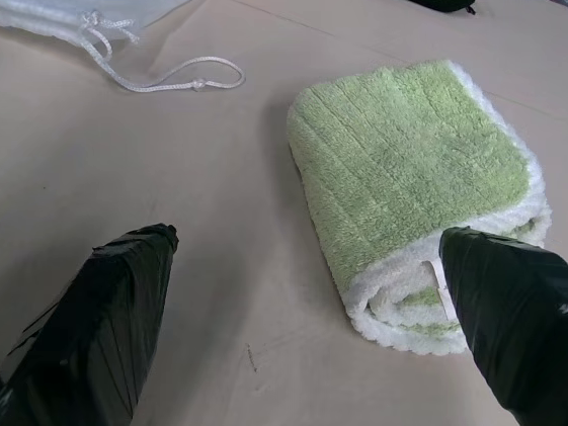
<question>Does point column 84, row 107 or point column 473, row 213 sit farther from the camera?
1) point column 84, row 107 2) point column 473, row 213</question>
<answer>1) point column 84, row 107</answer>
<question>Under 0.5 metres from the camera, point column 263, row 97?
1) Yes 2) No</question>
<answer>1) Yes</answer>
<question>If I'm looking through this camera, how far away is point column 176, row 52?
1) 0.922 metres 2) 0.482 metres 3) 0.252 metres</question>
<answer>3) 0.252 metres</answer>
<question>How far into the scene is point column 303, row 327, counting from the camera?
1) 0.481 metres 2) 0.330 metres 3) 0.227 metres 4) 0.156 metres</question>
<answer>4) 0.156 metres</answer>
